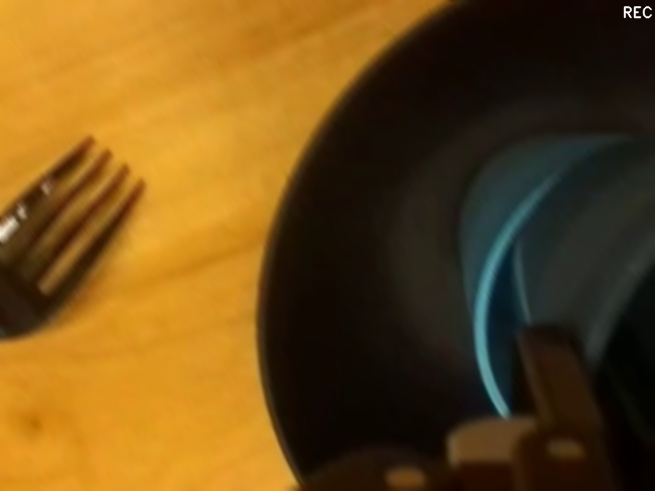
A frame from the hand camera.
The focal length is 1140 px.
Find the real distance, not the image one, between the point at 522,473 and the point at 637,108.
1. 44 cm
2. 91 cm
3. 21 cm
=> 3
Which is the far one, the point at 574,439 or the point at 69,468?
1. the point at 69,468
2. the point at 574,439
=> 1
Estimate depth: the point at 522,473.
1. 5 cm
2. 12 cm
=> 2
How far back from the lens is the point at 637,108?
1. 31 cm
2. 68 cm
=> 1
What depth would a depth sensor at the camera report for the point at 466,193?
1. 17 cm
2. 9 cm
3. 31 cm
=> 3
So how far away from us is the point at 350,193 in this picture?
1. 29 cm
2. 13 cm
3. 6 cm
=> 1
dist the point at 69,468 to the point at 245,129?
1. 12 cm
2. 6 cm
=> 1
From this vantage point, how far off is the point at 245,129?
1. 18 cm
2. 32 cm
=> 2
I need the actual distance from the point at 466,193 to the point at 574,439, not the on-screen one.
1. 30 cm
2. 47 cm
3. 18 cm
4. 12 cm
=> 3
